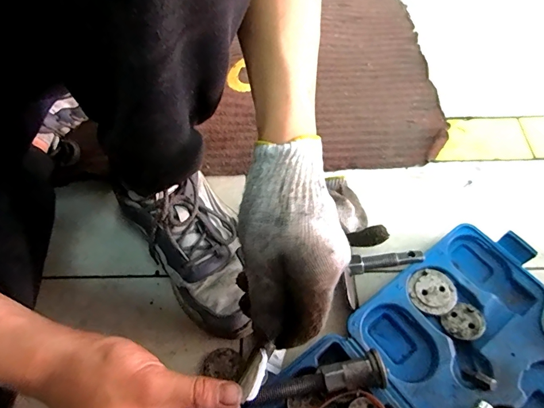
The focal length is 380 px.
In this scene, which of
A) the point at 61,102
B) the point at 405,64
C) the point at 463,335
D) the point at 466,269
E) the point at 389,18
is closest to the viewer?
the point at 463,335

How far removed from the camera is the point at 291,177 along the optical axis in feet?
0.849

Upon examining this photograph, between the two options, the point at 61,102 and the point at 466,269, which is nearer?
the point at 466,269

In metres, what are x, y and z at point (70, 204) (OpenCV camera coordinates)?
(-0.265, 0.001, 0.501)

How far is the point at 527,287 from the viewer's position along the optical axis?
406 mm

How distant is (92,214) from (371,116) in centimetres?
40.6

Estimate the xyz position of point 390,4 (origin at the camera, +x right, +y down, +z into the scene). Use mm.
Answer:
(215, -362, 693)

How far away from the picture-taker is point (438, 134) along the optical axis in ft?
1.728

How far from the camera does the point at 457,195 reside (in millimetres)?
497

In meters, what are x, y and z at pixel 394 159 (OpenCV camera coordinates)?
(0.167, -0.060, 0.519)

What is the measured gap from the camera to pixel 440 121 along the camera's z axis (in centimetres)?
54.7

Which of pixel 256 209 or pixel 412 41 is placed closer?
pixel 256 209

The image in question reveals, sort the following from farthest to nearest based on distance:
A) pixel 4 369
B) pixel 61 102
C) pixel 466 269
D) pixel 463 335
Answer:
pixel 61 102 → pixel 466 269 → pixel 463 335 → pixel 4 369

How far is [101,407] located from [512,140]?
1.879 feet

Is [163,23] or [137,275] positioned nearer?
[163,23]

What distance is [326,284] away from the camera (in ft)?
0.799

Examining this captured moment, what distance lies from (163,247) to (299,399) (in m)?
0.201

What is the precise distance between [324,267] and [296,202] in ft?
0.150

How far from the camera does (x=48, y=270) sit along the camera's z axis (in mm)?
451

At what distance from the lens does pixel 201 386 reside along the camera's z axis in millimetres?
241

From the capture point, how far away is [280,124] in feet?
0.866

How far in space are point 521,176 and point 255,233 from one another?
0.423 m

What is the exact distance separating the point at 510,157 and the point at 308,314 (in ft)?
1.389
